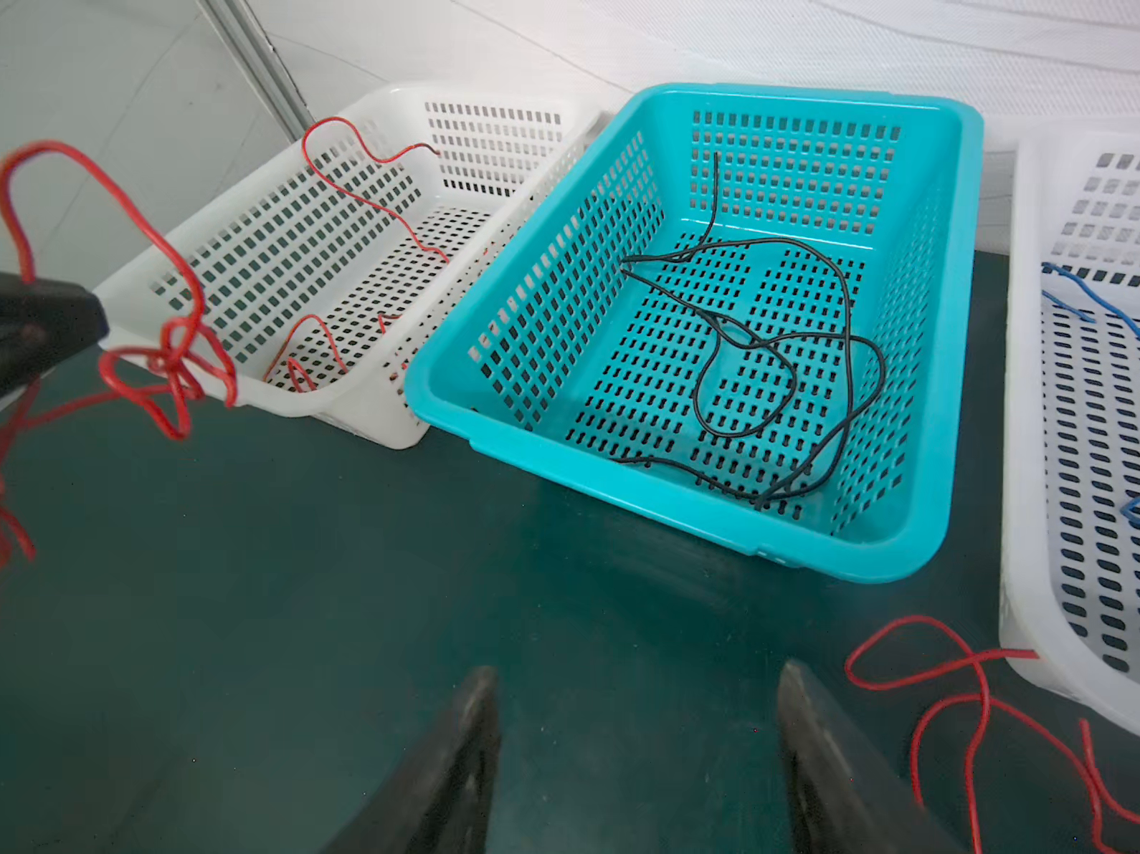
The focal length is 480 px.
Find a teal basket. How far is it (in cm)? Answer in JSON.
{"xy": [558, 368], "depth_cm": 35.5}
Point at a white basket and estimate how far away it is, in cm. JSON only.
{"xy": [290, 252], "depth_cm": 43.8}
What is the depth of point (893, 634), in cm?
25.5
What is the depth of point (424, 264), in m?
0.486
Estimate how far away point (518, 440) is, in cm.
22.5
